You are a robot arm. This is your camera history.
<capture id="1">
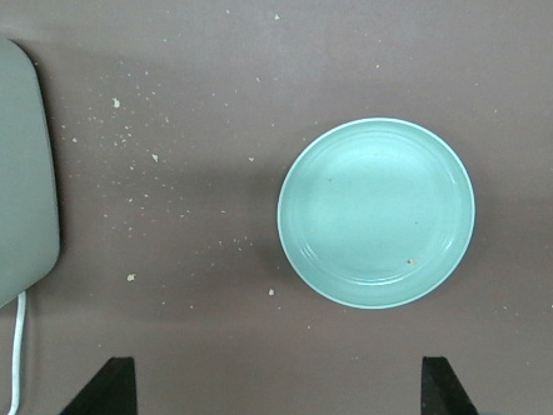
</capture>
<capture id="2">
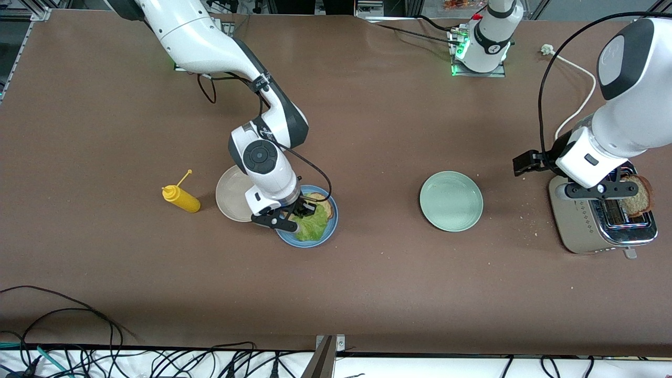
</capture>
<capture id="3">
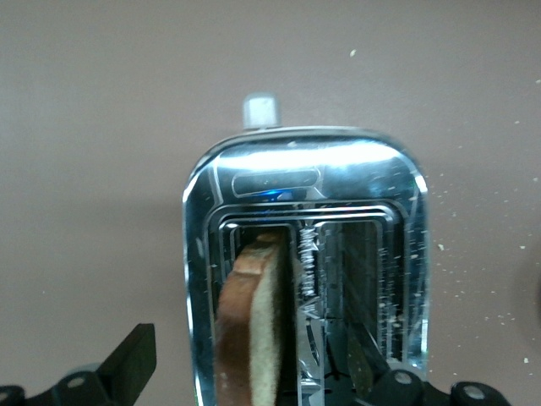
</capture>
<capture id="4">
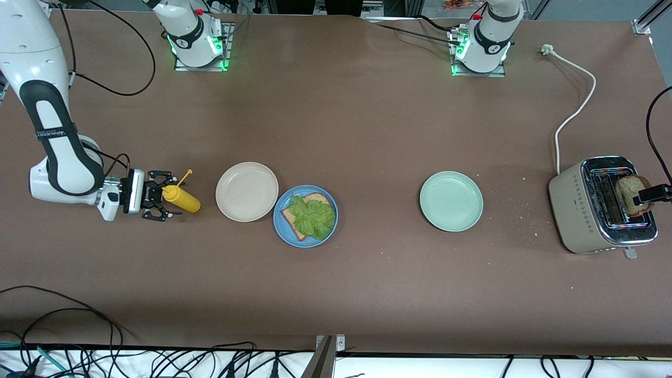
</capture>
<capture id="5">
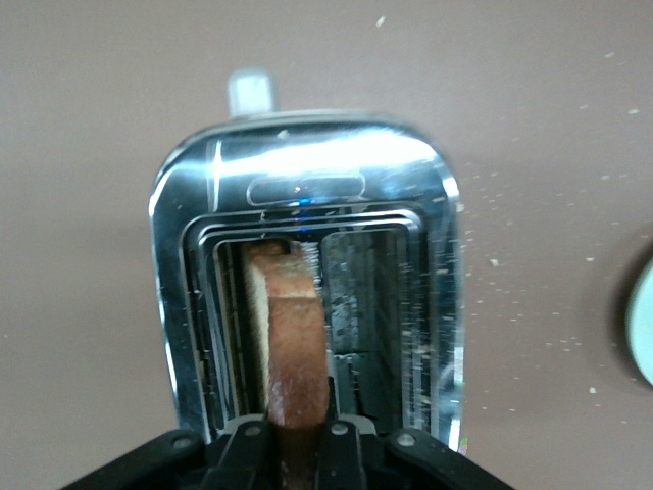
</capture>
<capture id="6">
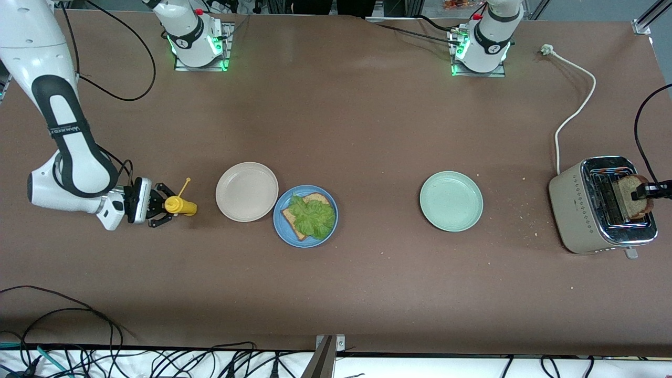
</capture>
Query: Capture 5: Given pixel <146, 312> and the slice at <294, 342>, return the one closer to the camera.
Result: The slice at <294, 342>
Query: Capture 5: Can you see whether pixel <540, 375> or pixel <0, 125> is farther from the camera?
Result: Pixel <540, 375>
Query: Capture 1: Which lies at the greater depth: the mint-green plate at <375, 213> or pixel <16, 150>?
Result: The mint-green plate at <375, 213>
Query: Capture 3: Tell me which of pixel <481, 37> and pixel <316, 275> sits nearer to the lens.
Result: Pixel <316, 275>
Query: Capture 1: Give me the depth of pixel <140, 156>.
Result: Around 50.4 cm
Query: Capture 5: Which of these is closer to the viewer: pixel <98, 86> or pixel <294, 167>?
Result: Pixel <294, 167>
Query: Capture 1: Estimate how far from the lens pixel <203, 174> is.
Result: Around 50.5 cm
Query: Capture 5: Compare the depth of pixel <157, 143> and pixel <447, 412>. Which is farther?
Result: Pixel <157, 143>
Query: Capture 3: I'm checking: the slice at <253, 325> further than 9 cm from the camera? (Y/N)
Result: Y
